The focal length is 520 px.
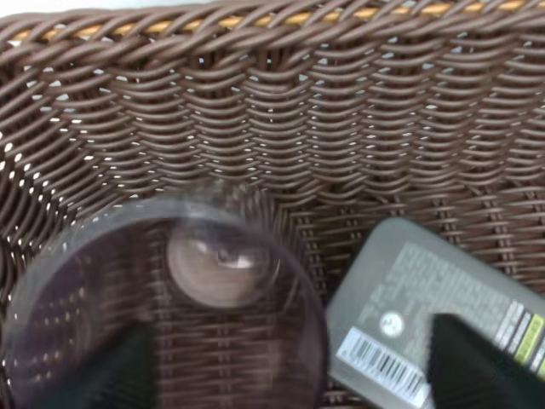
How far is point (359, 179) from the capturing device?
25.8 centimetres

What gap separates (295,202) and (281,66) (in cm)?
8.5

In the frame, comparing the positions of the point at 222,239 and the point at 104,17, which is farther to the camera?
the point at 222,239

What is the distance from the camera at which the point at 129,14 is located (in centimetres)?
17.8

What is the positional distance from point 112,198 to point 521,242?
0.669 ft

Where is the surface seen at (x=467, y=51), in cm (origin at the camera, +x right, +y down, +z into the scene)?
(7.4, -5.7, 19.6)

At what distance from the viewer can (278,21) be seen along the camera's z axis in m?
0.18

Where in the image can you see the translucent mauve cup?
[171,290]

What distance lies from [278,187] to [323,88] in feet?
0.23

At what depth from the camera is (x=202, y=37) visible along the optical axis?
17.9 cm

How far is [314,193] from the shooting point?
0.26m

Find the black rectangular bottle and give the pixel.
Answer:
(426, 327)

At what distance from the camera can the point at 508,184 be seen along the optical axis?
0.865 feet

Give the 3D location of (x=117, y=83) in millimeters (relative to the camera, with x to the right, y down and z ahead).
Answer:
(-58, -45, 197)

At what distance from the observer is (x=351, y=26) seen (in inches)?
7.09

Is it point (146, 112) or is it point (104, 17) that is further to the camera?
point (146, 112)

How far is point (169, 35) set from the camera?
0.18 metres

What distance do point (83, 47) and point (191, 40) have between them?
37mm
